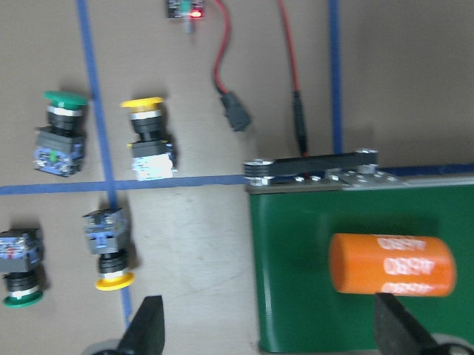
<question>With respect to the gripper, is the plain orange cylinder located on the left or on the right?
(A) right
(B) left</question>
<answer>(A) right</answer>
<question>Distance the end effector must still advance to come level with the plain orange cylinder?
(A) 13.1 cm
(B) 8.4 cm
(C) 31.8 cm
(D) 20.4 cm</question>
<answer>(B) 8.4 cm</answer>
